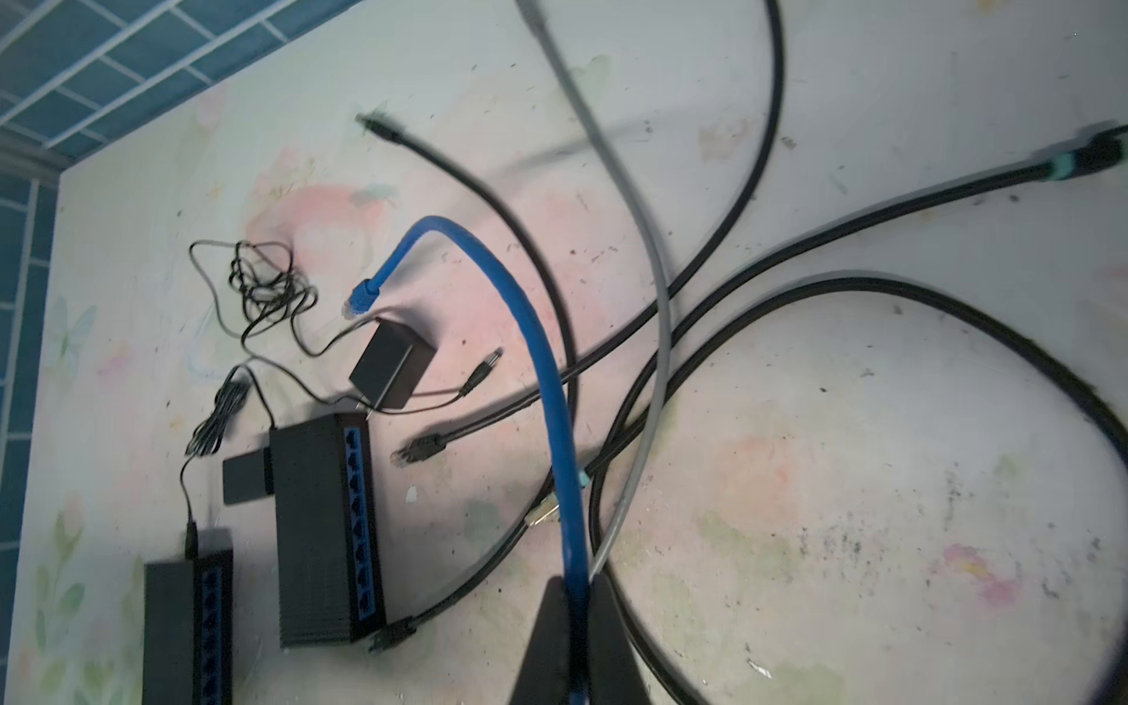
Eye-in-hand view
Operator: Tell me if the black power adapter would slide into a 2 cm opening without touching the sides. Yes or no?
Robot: No
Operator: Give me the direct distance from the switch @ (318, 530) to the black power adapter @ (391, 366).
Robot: Roughly 12 cm
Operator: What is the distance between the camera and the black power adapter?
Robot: Roughly 27 cm
